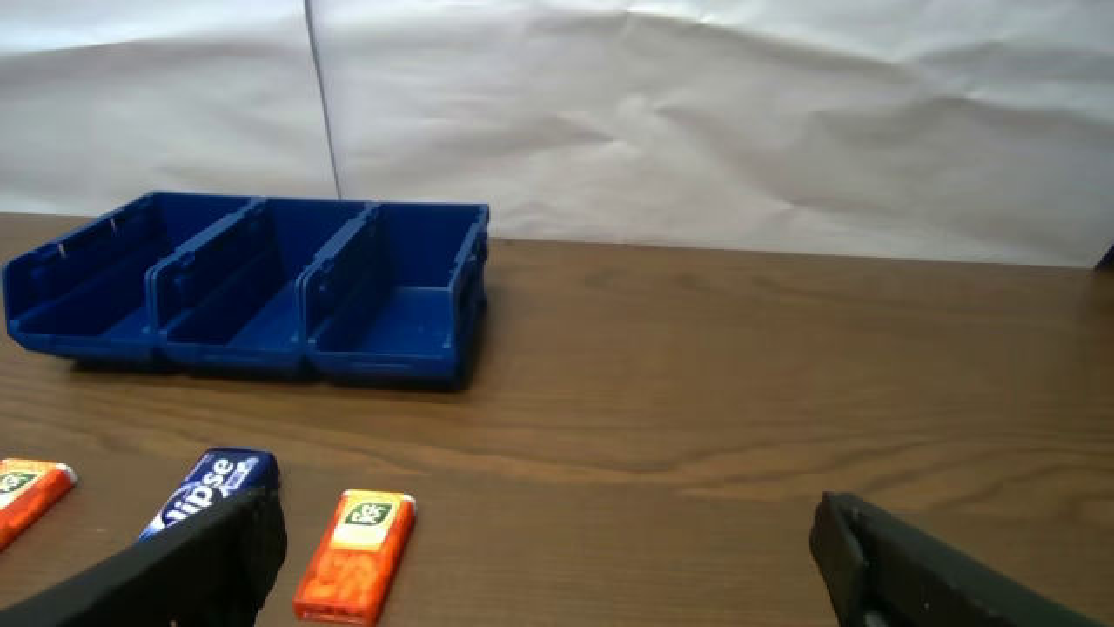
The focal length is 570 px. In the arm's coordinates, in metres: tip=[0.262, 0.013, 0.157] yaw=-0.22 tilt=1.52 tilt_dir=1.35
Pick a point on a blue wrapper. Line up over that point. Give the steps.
Blue wrapper: pixel (234, 469)
Spot straight below the gripper: below the picture
Gap right in the picture ≈ -0.167 m
Gap up in the picture ≈ 0.137 m
Picture right, in the arm's axes = (cos(yaw), sin(yaw)) = (cos(-0.22), sin(-0.22)) = (0.976, -0.218)
Picture up, in the arm's axes = (-sin(yaw), cos(yaw)) = (0.218, 0.976)
Move = gap right × picture right + gap up × picture up = -0.167 × (0.976, -0.218) + 0.137 × (0.218, 0.976) = (-0.133, 0.170) m
Target = tip + move = (0.262, 0.013) + (-0.133, 0.170) = (0.129, 0.183) m
Distance to move = √((-0.133)² + 0.170²) = 0.216 m
Lined up before moving (within 0.02 m)? 0.216 ≥ 0.02, so no
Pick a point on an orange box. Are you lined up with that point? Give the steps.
Orange box: pixel (350, 573)
Spot straight below the gripper: below the picture
Gap right in the picture ≈ -0.091 m
Gap up in the picture ≈ 0.086 m
Picture right, in the arm's axes = (cos(yaw), sin(yaw)) = (cos(-0.22), sin(-0.22)) = (0.976, -0.218)
Picture up, in the arm's axes = (-sin(yaw), cos(yaw)) = (0.218, 0.976)
Move = gap right × picture right + gap up × picture up = -0.091 × (0.976, -0.218) + 0.086 × (0.218, 0.976) = (-0.070, 0.104) m
Target = tip + move = (0.262, 0.013) + (-0.070, 0.104) = (0.192, 0.117) m
Distance to move = √((-0.070)² + 0.104²) = 0.125 m
Lined up (within 0.02 m)? 0.125 ≥ 0.02, so no
